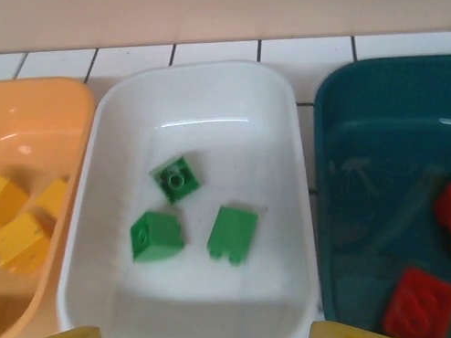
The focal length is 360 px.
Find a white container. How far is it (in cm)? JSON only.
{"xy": [191, 308], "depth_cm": 27.7}
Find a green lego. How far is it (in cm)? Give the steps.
Location: (234, 229)
Opposite edges: (226, 254), (240, 209)
Size in the image = √((240 - 226)² + (254 - 209)²) = 47 px
Actual size ≈ 3.9 cm
Distance from the camera = focal length × actual size / size in the image = 360 × 3.9 / 47 = 29.9 cm
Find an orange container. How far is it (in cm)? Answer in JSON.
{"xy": [23, 130], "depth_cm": 38.1}
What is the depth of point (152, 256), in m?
0.289
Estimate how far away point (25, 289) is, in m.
0.305
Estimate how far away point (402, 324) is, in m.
0.230
